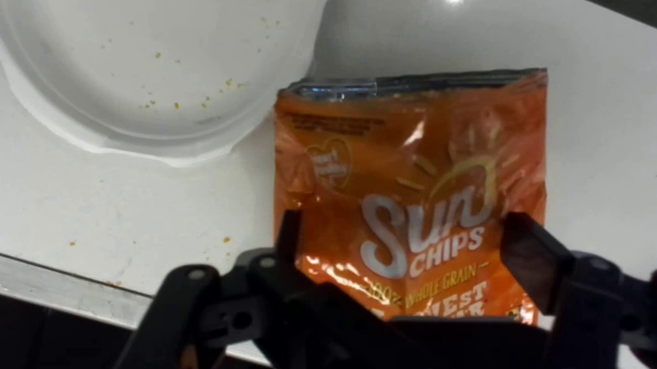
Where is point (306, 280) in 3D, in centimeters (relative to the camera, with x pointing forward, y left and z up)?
(10.7, 0.6, -2.5)

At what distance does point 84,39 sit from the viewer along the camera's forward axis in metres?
0.179

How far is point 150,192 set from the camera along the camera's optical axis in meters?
0.189

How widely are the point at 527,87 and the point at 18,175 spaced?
8.47 inches

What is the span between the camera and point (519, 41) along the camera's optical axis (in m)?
0.199

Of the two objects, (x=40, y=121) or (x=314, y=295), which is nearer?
(x=314, y=295)

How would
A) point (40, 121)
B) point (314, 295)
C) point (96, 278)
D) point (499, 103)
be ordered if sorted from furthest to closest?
1. point (96, 278)
2. point (40, 121)
3. point (499, 103)
4. point (314, 295)

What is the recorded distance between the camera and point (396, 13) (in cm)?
19.2

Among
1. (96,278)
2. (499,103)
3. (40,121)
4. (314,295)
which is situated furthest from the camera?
(96,278)

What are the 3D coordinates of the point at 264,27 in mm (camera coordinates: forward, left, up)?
(186, 29, 72)

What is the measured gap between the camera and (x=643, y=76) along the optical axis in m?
0.207

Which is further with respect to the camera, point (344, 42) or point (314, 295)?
point (344, 42)

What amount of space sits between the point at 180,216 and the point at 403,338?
141 millimetres

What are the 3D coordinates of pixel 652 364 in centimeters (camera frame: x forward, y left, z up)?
(11.2, -8.9, -4.9)

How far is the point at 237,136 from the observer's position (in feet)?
0.577

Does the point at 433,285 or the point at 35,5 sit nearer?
the point at 433,285

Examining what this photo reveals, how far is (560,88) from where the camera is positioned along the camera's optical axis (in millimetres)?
203

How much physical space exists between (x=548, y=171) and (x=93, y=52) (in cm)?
22.3

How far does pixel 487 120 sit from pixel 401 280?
61 millimetres

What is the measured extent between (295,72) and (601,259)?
0.431 ft

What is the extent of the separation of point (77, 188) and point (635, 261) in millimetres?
281

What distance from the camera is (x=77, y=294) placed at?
0.188 metres

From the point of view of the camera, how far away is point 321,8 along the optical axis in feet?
0.573
